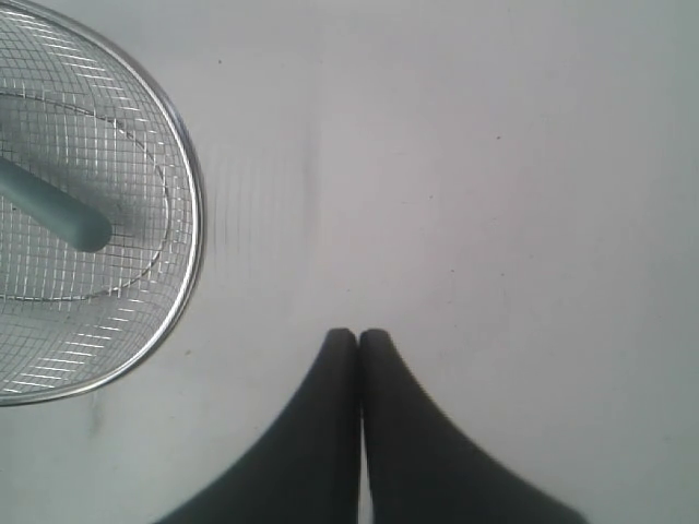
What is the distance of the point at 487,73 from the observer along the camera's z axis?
289 millimetres

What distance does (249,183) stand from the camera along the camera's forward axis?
314mm

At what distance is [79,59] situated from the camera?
0.941 feet

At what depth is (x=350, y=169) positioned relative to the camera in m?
0.305

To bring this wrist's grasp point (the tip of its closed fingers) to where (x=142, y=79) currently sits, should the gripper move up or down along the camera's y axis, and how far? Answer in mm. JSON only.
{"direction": "up", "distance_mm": 106}

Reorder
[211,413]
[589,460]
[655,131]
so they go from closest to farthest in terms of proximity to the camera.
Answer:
[655,131] < [589,460] < [211,413]

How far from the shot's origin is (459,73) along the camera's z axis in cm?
29.1

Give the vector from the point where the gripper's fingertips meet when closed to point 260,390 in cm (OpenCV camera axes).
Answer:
(-5.3, 6.0, 20.8)

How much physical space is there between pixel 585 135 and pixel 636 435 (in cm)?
16.5

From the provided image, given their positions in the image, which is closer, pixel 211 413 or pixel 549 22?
pixel 549 22

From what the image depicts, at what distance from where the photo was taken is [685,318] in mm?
288

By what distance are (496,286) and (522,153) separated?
74 mm

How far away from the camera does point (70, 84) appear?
31.3 cm

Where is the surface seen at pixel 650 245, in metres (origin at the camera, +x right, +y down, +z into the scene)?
(0.159, 0.003, 0.286)

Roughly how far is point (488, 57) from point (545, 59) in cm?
2.9

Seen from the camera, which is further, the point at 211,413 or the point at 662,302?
the point at 211,413

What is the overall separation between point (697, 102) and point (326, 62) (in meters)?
0.193

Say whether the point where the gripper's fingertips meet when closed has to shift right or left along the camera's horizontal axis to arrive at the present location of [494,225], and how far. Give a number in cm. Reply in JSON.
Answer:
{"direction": "right", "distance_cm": 8.1}

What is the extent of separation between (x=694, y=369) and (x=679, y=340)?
1.8 centimetres

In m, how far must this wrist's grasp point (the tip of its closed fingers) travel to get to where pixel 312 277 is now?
0.196

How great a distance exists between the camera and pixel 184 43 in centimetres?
31.0

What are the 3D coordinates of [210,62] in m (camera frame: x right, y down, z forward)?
(-0.079, -0.101, 0.309)

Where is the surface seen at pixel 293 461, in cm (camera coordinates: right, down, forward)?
(-0.7, 3.0, 7.2)

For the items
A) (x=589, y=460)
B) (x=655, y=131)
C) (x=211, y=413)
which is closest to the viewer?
(x=655, y=131)

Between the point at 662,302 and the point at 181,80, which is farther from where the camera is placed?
the point at 181,80

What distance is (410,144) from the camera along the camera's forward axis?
0.299 metres

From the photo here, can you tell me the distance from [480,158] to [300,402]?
0.759 feet
